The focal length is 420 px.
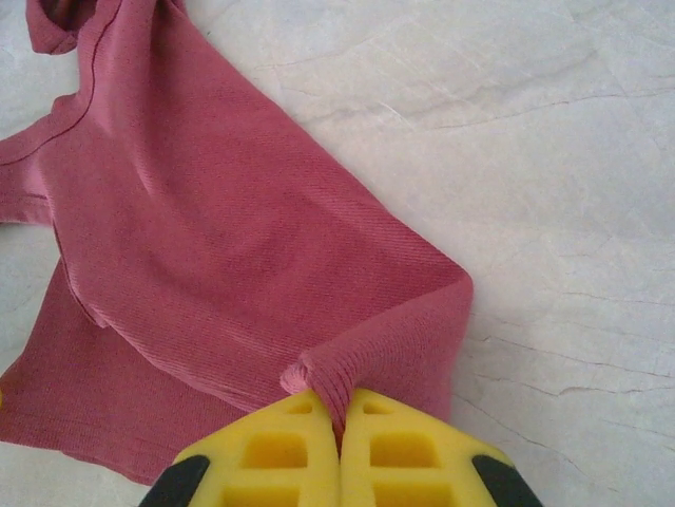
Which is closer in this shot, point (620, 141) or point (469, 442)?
point (469, 442)

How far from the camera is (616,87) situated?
0.183m

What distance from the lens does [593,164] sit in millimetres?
180

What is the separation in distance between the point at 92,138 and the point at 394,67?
0.196 m

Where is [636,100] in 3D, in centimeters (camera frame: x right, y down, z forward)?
(13.3, -6.7, 17.9)

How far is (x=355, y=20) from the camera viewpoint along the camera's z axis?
23.9cm

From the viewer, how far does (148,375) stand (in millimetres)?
232

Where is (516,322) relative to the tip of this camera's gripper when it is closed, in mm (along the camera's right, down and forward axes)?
(78, -6, 85)

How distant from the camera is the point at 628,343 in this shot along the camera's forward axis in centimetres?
16.2

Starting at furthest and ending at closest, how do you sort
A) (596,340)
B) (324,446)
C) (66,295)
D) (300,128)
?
(66,295)
(300,128)
(596,340)
(324,446)

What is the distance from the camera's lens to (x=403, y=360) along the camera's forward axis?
0.113 meters

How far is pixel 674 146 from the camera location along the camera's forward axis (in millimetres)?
170

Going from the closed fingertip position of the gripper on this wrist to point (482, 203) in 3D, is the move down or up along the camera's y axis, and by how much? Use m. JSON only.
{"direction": "up", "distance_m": 0.059}

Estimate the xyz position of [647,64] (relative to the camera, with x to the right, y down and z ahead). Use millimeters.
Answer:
(138, -83, 180)

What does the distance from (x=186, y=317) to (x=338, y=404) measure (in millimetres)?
151

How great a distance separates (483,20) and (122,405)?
11.22 inches

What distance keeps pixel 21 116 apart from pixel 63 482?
0.918ft

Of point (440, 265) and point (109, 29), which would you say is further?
point (109, 29)

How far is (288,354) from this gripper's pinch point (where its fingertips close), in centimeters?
10.8

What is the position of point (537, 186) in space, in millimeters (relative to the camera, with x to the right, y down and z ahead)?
(92, -31, 186)

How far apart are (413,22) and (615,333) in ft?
0.601

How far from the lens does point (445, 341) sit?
0.474 ft

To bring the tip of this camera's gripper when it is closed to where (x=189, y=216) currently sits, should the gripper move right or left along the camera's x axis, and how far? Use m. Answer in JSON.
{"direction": "left", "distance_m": 0.081}

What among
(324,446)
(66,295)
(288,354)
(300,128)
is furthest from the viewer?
(66,295)

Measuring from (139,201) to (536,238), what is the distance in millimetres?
212

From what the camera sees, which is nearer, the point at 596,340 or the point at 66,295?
the point at 596,340

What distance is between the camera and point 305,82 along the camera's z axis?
24.3cm
